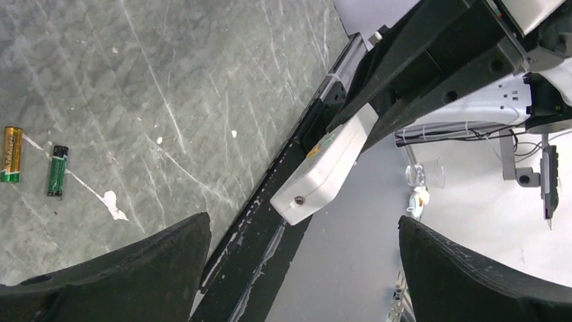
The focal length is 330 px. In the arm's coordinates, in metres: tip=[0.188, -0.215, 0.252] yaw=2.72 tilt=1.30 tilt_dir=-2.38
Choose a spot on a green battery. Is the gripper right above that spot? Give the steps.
Green battery: pixel (59, 151)
Going straight down, the gripper lands at: (90, 236)
Error right in the image ≈ -0.036 m
Error up in the image ≈ 0.067 m
Image right, in the arm's axes = (cos(yaw), sin(yaw)) = (cos(2.72), sin(2.72)) = (-0.912, 0.409)
Image up, in the arm's axes = (-sin(yaw), cos(yaw)) = (-0.409, -0.912)
Move = error right × image right + error up × image up = -0.036 × (-0.912, 0.409) + 0.067 × (-0.409, -0.912) = (0.005, -0.076) m
New position = tip + move = (0.188, -0.215) + (0.005, -0.076) = (0.193, -0.291) m
Length of the move = √(0.005² + (-0.076)²) = 0.076 m
Lined up (within 0.02 m)? 0.076 ≥ 0.02, so no
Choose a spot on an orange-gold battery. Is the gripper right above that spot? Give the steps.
Orange-gold battery: pixel (11, 170)
Going straight down, the gripper lands at: (90, 236)
Error right in the image ≈ -0.063 m
Error up in the image ≈ 0.045 m
Image right, in the arm's axes = (cos(yaw), sin(yaw)) = (cos(2.72), sin(2.72)) = (-0.912, 0.409)
Image up, in the arm's axes = (-sin(yaw), cos(yaw)) = (-0.409, -0.912)
Move = error right × image right + error up × image up = -0.063 × (-0.912, 0.409) + 0.045 × (-0.409, -0.912) = (0.039, -0.067) m
New position = tip + move = (0.188, -0.215) + (0.039, -0.067) = (0.227, -0.282) m
Length of the move = √(0.039² + (-0.067)²) = 0.078 m
Lined up (within 0.02 m)? 0.078 ≥ 0.02, so no
